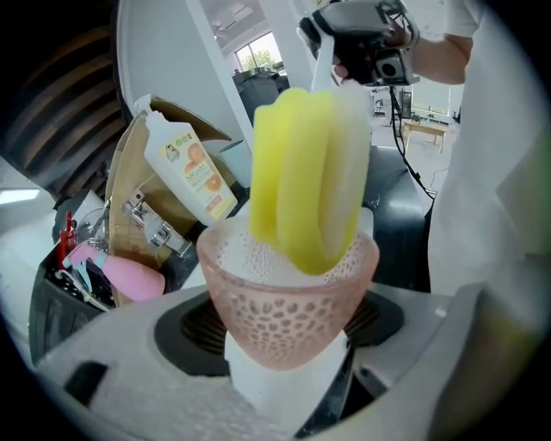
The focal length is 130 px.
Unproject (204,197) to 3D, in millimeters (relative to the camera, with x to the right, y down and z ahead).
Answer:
(-150, -43, 241)

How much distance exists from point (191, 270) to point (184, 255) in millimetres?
50

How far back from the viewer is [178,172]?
0.622 ft

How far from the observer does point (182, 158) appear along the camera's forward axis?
189 mm

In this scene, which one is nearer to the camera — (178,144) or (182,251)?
(178,144)

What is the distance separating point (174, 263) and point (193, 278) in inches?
3.35

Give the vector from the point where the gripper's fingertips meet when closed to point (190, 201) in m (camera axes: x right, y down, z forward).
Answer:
(-0.181, -0.087, 0.117)

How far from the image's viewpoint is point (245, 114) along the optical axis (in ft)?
2.068

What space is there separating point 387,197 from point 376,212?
0.156ft

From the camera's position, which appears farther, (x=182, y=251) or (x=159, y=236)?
(x=182, y=251)

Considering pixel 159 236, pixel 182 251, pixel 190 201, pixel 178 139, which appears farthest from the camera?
pixel 182 251

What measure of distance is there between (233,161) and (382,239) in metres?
0.349

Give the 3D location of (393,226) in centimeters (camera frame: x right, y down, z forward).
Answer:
(17.8, 1.3, 16.4)

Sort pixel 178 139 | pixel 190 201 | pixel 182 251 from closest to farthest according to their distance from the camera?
1. pixel 178 139
2. pixel 190 201
3. pixel 182 251

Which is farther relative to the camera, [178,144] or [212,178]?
[212,178]

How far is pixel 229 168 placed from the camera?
32.1 cm

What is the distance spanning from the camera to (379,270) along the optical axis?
0.136 meters

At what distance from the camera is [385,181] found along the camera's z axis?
225 mm

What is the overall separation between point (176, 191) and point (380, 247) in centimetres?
35.2

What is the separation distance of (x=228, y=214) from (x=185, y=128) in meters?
0.206

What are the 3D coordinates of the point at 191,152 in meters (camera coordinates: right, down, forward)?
(-0.163, -0.126, 0.201)

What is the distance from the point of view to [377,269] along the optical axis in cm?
13.9

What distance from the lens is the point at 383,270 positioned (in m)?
0.134

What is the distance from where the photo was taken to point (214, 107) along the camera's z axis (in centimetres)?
55.7

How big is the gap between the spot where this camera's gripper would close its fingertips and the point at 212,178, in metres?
0.246
